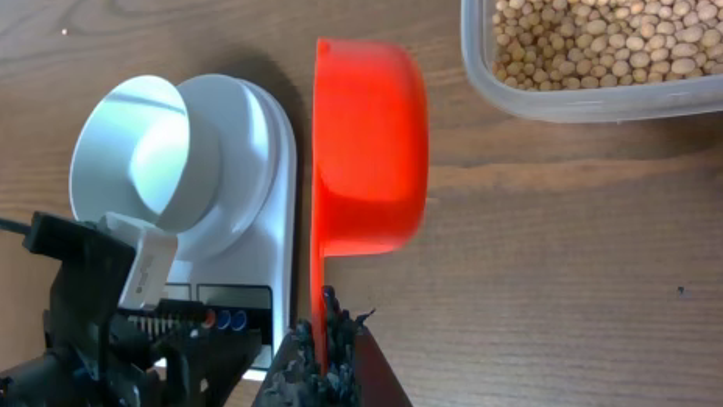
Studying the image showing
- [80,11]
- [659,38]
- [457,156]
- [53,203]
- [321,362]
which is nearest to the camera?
[321,362]

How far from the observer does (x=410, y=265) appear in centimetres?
31.6

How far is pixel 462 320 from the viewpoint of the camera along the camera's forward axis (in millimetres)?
297

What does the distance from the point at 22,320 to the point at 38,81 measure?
0.273 metres

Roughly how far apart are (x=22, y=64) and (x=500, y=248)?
1.970 feet

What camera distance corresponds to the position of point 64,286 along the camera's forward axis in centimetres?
24.3

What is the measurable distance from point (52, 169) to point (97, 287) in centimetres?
34.2

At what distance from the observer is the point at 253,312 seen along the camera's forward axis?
336mm

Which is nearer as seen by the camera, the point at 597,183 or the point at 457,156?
the point at 597,183

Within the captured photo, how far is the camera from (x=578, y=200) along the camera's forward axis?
0.284 m

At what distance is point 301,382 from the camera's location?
0.251 ft

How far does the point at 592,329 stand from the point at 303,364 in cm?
22.8

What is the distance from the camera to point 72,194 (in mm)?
344

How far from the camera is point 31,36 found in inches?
22.82

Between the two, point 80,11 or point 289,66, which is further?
point 80,11

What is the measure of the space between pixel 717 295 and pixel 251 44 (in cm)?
34.9

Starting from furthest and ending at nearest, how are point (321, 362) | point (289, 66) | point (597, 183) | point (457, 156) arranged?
point (289, 66), point (457, 156), point (597, 183), point (321, 362)

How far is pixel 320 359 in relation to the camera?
3.37 inches

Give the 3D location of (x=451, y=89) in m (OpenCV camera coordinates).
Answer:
(0.057, -0.073, 0.328)

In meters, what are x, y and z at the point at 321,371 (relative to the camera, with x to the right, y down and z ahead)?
(-0.007, 0.027, 0.082)

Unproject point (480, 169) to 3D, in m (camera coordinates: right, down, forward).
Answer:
(0.070, -0.021, 0.310)

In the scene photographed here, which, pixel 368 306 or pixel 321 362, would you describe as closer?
pixel 321 362

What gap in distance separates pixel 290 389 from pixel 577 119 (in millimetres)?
214
